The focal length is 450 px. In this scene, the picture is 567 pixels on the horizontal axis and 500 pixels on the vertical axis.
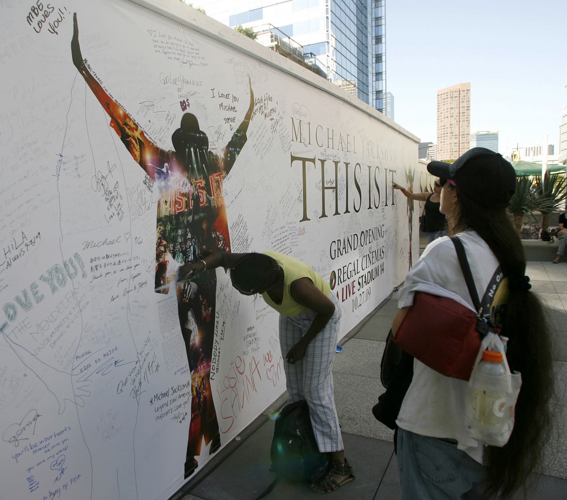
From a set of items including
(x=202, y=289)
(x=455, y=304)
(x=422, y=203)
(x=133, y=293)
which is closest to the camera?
(x=455, y=304)

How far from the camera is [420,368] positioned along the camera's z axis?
5.36 feet

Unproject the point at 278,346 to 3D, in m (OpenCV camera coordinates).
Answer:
(-0.04, 0.85, 3.93)

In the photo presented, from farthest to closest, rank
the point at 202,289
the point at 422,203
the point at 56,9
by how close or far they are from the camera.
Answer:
the point at 422,203, the point at 202,289, the point at 56,9

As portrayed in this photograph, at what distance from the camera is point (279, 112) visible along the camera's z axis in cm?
383

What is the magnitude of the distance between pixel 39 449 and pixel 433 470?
5.33 ft

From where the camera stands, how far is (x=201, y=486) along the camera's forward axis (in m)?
2.82

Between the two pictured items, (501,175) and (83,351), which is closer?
(501,175)

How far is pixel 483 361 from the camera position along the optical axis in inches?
56.3

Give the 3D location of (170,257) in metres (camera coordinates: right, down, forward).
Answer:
(-0.66, 0.05, 2.64)

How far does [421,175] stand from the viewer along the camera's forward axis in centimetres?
1009

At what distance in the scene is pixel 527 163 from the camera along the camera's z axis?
66.6 ft

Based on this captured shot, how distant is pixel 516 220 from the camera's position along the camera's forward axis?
12297mm

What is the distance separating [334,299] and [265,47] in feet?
6.74

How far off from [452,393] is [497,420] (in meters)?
0.18

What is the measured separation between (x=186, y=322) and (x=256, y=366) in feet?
3.31

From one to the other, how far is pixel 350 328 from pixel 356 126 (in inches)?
103

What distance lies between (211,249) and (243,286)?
1.67 feet

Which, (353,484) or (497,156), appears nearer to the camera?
(497,156)

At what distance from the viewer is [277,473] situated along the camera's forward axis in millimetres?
2844

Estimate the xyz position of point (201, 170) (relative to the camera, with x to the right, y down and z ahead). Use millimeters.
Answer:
(-525, -508, 2873)

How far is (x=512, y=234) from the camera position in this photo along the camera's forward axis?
64.4 inches

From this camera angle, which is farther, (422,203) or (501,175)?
(422,203)
